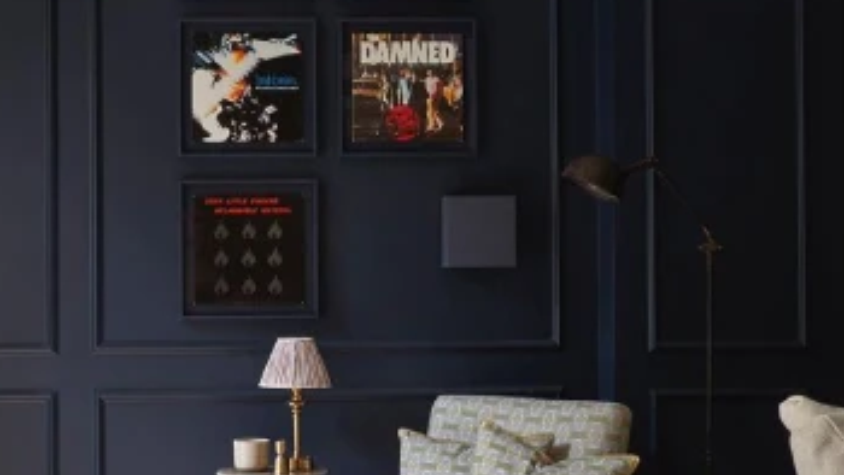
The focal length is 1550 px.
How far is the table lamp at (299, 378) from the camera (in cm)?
434.4
